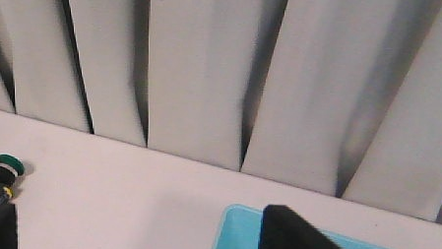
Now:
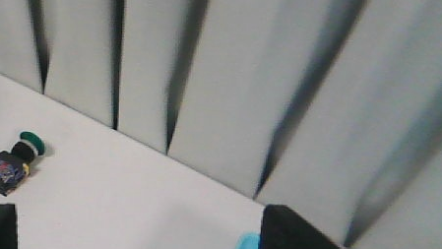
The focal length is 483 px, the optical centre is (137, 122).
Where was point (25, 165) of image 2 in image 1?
[6, 189]
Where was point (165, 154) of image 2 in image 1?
[145, 146]
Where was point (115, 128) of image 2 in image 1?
[92, 132]
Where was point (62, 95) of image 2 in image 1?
[33, 111]
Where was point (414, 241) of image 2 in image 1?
[400, 181]
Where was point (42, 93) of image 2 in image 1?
[14, 112]
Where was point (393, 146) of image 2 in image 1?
[357, 92]
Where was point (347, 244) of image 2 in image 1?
[338, 194]
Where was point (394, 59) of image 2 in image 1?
[335, 8]
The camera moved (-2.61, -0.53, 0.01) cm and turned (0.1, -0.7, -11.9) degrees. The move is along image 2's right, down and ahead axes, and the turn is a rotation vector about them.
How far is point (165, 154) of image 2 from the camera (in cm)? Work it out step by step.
Match in image 1: (145, 146)
Lens distortion: small
With the camera's turn undone = (145, 146) rotated by (-0.1, 0.7, 11.9) degrees = (146, 149)
Disparity in x = 146 − 165 = -19 px
Pixels from centre = 146 − 137 = 9 px
Depth = (focal length × move right − pixels from centre × move ahead) / disparity = (483 × (-2.61) − 9 × 0.01) / (-19) = (-1260.63 − 0.09) / (-19) = -1260.72 / (-19) = 66.4 cm
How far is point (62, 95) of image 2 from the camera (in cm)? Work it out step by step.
Match in image 1: (33, 111)
Lens distortion: small
With the camera's turn undone = (33, 111) rotated by (-0.1, 0.7, 11.9) degrees = (44, 91)
Disparity in x = 44 − 62 = -18 px
Pixels from centre = 44 − 137 = -93 px
Depth = (focal length × move right − pixels from centre × move ahead) / disparity = (483 × (-2.61) − (-93) × 0.01) / (-18) = (-1260.63 − (-0.93)) / (-18) = -1259.7 / (-18) = 70.0 cm
